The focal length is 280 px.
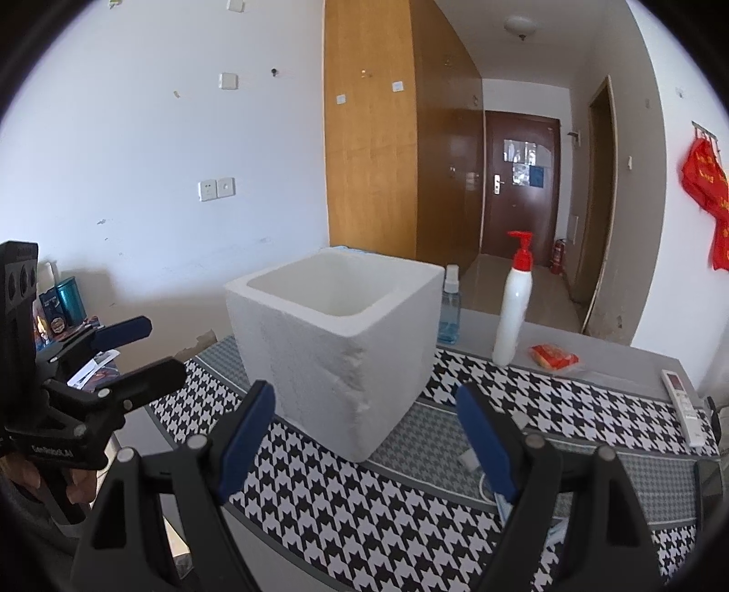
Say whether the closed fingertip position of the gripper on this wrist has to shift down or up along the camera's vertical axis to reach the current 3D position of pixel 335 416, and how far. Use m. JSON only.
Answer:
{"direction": "down", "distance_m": 0.056}

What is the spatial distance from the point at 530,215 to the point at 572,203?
63.0 centimetres

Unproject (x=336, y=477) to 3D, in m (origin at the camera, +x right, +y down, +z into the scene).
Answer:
(-0.028, 0.168, 0.243)

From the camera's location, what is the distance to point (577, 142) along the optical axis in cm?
205.6

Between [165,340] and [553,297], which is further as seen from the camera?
[553,297]

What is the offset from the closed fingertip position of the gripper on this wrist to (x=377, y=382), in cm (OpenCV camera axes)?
(1.0, 2.4, 9.7)

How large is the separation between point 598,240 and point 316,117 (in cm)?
256.3

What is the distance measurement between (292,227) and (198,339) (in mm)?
775

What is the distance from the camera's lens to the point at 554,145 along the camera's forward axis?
246.5 cm

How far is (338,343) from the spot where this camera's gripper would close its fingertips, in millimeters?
63

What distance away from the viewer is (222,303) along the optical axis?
1.184 meters

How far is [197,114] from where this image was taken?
30.85 inches

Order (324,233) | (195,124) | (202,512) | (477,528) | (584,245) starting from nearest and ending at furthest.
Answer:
(202,512)
(477,528)
(195,124)
(324,233)
(584,245)

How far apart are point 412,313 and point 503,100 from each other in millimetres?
3981

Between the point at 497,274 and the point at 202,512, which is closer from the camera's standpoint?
the point at 202,512

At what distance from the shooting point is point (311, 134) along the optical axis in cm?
135.7

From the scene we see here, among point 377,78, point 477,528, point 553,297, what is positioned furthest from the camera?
point 553,297

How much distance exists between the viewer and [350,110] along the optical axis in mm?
1298

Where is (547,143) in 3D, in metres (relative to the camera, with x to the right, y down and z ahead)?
(2.325, -2.115, 2.503)

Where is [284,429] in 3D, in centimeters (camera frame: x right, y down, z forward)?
(-9.5, 14.1, 30.0)

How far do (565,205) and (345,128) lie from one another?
3.036 meters

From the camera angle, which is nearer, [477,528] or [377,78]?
[477,528]

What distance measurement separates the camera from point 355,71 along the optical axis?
3.806 feet

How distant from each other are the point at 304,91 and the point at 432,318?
5.210 feet

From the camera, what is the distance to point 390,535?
0.602 ft

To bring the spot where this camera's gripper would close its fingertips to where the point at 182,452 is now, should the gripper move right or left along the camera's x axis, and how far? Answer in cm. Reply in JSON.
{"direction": "left", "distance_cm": 5.5}

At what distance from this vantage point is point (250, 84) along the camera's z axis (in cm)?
91.7
